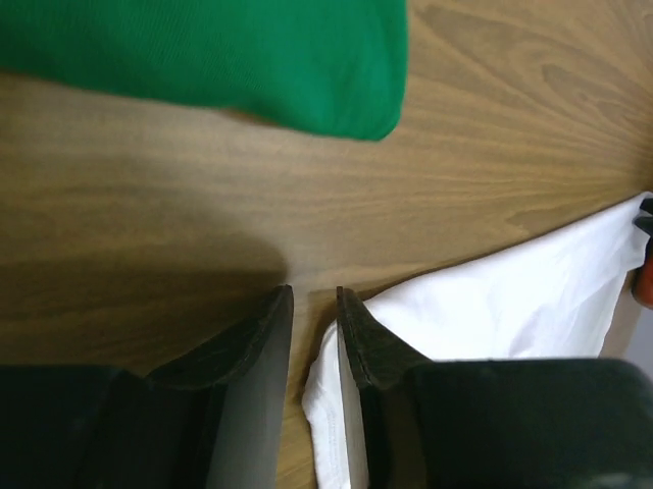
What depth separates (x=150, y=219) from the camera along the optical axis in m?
0.116

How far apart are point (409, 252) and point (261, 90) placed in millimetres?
128

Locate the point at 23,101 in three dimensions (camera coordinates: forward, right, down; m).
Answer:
(0.090, -0.070, -0.034)

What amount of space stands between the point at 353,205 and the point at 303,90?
69mm

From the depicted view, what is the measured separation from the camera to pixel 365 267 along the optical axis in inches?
7.36

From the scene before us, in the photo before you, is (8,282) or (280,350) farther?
(280,350)

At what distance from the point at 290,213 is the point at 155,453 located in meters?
0.110

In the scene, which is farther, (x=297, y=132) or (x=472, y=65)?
(x=472, y=65)

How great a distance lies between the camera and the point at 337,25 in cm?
10.6

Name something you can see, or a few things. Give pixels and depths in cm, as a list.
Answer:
- green shirt (224,51): 8.9 cm
- table (490,132): 22.4 cm

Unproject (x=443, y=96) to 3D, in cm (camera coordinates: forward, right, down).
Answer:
(18.7, 5.4, -7.3)

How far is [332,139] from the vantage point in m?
0.152

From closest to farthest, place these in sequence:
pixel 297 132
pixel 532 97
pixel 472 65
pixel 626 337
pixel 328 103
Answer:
pixel 328 103, pixel 297 132, pixel 472 65, pixel 532 97, pixel 626 337

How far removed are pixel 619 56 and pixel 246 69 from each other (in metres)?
0.359

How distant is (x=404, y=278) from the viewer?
0.211m

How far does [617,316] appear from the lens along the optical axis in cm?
64.5

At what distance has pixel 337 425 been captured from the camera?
0.205 metres

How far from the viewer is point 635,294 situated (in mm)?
641
